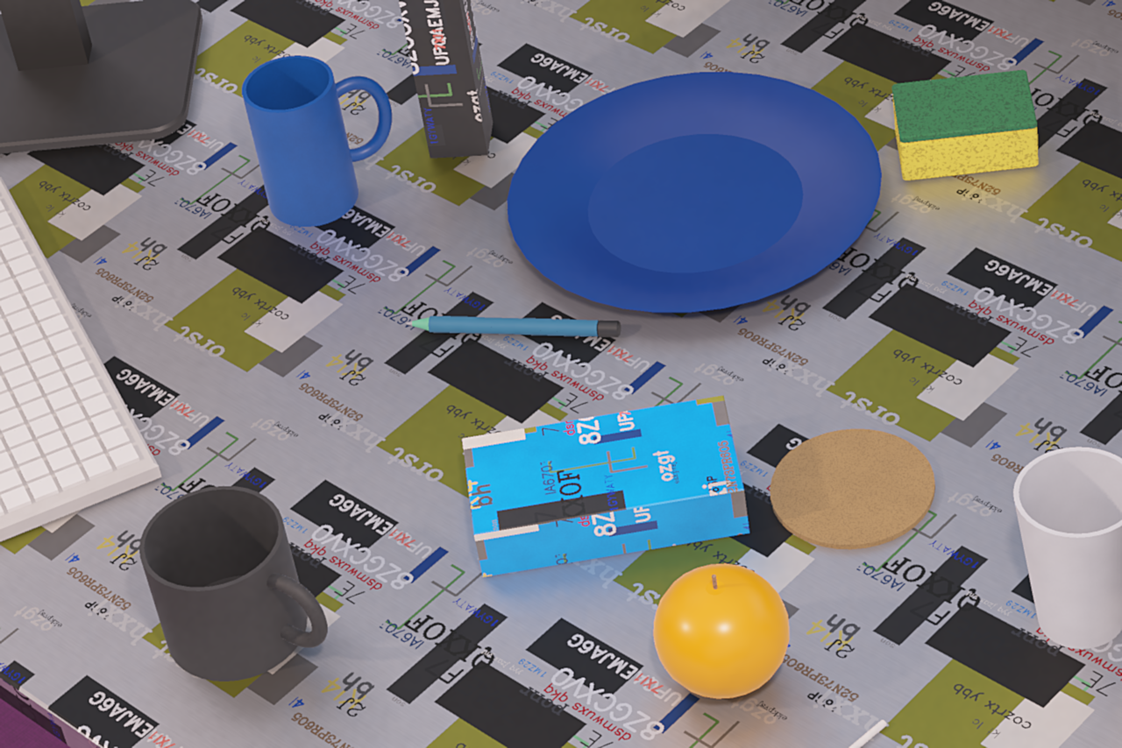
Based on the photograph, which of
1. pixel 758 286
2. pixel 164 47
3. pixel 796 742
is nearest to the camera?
pixel 796 742

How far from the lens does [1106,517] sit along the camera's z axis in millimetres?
1940

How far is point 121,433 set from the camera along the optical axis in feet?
7.13

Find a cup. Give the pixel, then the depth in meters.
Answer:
[1074,543], 1.872 meters

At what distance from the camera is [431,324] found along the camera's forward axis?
87.62 inches

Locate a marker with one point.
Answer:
(519, 326)

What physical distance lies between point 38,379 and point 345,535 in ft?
0.90

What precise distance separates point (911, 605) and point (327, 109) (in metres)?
0.58

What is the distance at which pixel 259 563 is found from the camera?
2.07 metres

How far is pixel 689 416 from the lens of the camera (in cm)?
208.1

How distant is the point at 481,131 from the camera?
235.3 centimetres

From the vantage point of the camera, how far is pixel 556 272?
223.8cm

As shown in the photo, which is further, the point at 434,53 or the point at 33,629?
the point at 434,53

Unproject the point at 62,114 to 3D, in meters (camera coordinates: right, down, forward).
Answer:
(-0.375, -0.196, 2.455)

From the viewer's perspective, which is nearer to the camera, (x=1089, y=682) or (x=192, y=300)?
(x=1089, y=682)

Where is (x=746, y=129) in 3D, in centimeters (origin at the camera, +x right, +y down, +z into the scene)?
(13.3, -17.6, 234.3)

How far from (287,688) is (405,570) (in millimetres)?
116

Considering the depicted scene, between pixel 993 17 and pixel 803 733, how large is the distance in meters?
0.70

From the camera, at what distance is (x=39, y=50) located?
2.49 meters
